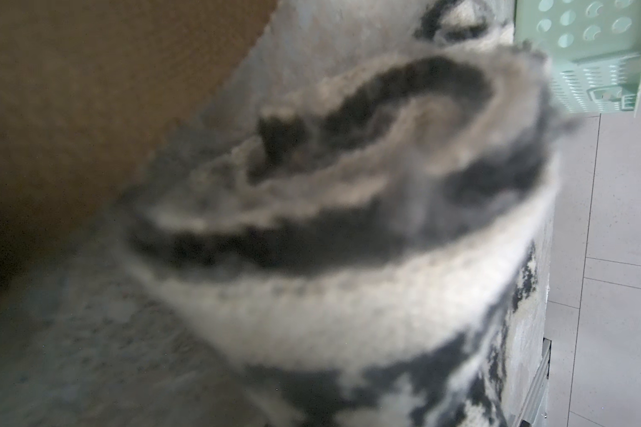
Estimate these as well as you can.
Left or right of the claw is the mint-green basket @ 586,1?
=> The mint-green basket @ 586,1? right.
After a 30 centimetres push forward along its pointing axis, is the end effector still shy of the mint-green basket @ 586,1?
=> No.
